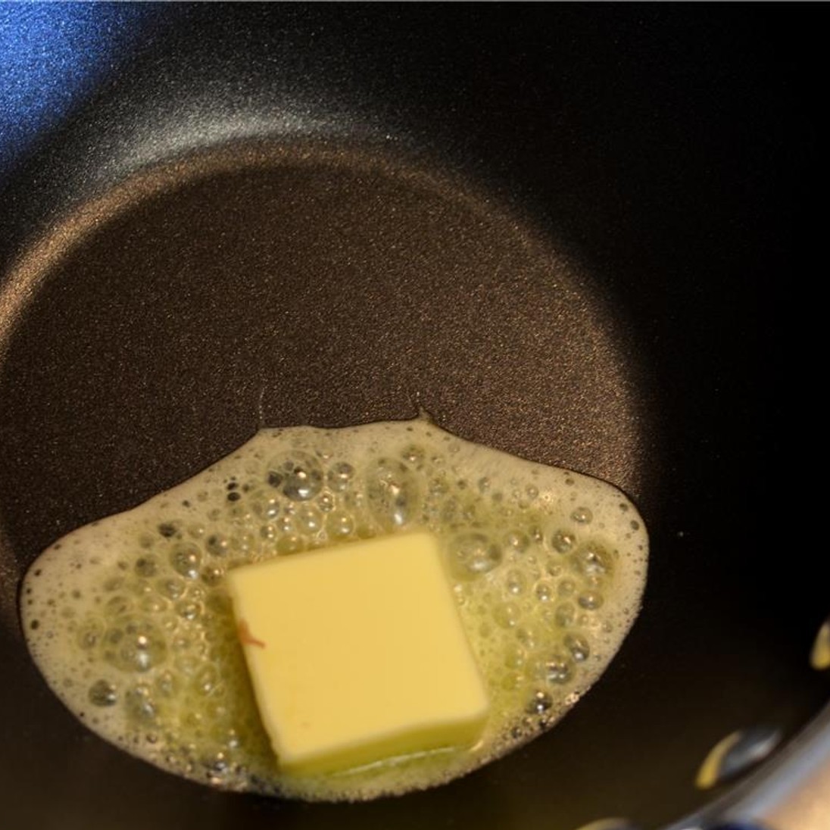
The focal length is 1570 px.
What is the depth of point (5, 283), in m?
0.293
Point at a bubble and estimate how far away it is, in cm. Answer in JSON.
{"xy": [393, 493], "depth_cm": 27.3}
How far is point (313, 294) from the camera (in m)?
0.294
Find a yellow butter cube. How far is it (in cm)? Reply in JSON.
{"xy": [357, 653], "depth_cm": 24.2}
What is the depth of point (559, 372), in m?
0.288
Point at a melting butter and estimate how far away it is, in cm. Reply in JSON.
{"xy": [307, 496], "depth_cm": 27.3}
